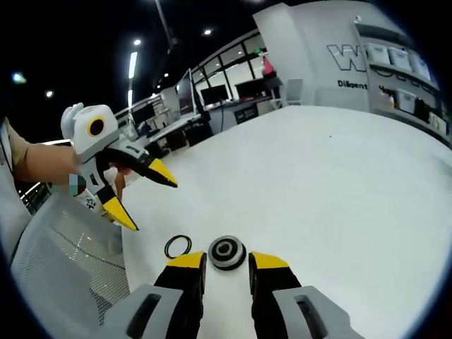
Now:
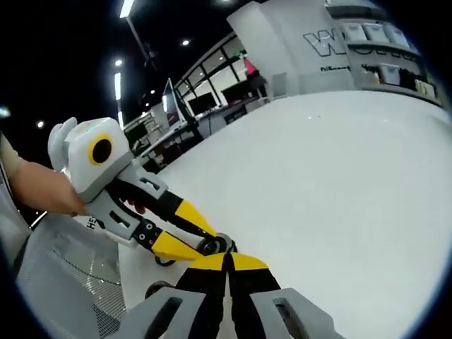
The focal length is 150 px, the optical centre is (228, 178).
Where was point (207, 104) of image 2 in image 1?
[219, 96]
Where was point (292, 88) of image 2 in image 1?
[306, 96]
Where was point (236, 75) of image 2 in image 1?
[253, 71]
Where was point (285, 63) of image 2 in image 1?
[304, 70]
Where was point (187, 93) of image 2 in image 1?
[200, 81]
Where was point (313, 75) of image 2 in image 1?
[330, 87]
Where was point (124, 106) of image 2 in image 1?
[135, 86]
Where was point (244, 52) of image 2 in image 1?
[264, 50]
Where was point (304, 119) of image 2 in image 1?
[315, 135]
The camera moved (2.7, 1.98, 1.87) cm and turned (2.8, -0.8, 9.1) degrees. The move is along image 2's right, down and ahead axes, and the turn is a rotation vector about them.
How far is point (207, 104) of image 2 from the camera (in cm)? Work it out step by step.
In image 1: (219, 96)
Lens distortion: too large to triangulate
Depth by eye ≈ 249.1 cm
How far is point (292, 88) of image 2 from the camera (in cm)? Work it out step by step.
In image 1: (306, 96)
Lens distortion: too large to triangulate
Depth by eye ≈ 181.4 cm
